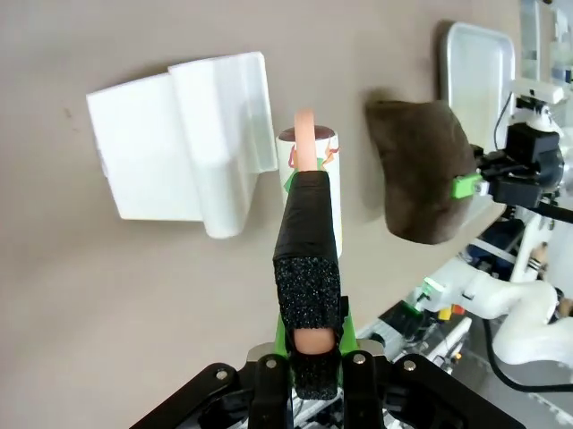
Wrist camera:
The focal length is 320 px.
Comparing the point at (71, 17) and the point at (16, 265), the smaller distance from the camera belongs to the point at (71, 17).
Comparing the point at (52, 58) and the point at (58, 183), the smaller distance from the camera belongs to the point at (52, 58).
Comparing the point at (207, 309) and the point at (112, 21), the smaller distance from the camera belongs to the point at (112, 21).
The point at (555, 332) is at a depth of 21.7 inches.
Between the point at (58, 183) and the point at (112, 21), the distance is 5.1 inches.
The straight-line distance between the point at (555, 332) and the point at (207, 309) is 30.7 inches.
